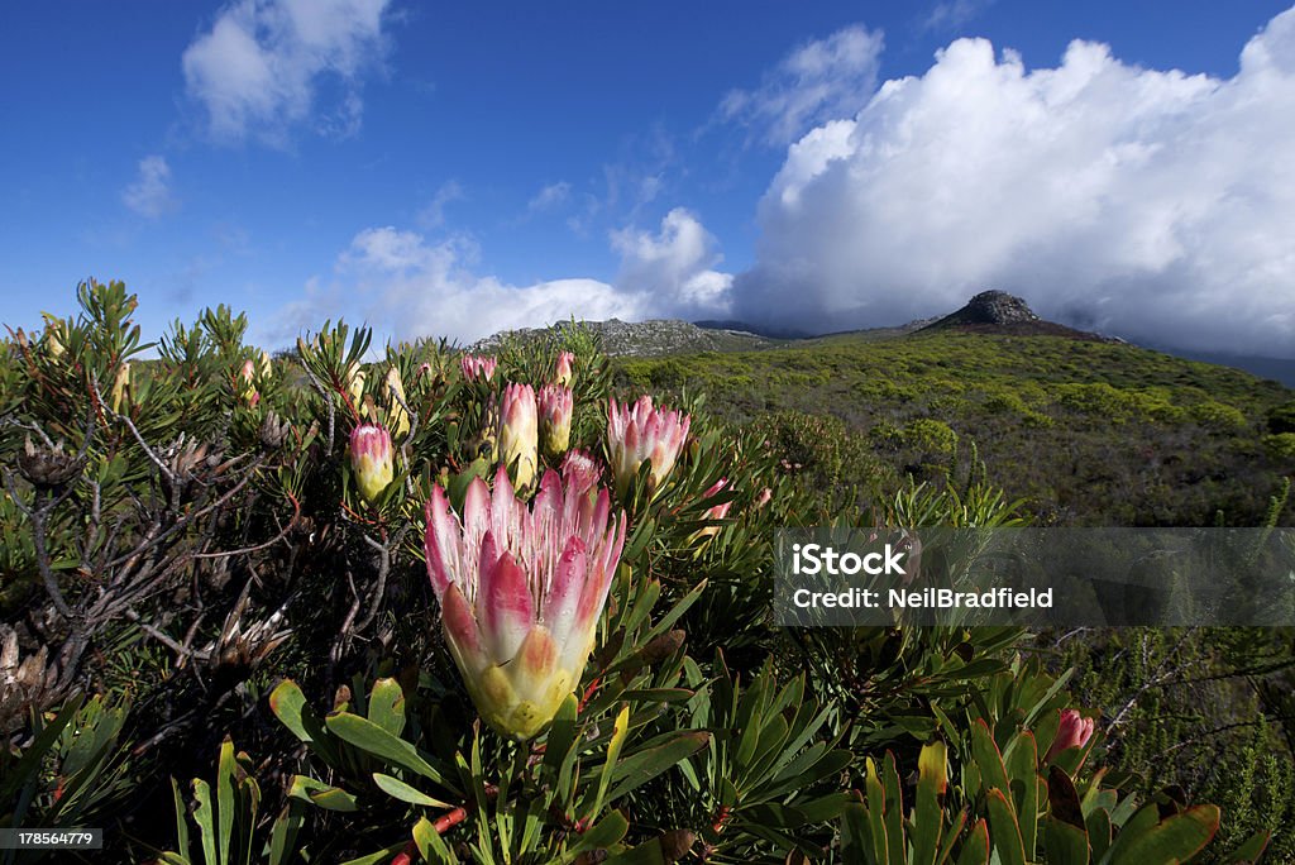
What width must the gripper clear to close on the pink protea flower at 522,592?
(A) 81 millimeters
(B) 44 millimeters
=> A
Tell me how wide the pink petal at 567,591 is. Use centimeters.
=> 1.5 centimeters.
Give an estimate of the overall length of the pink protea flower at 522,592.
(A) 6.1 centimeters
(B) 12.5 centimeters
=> B
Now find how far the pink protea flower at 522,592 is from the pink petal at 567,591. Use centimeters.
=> 2.0 centimeters.
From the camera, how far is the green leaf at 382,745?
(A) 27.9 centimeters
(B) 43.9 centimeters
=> A
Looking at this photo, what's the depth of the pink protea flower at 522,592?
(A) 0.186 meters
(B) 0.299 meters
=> B
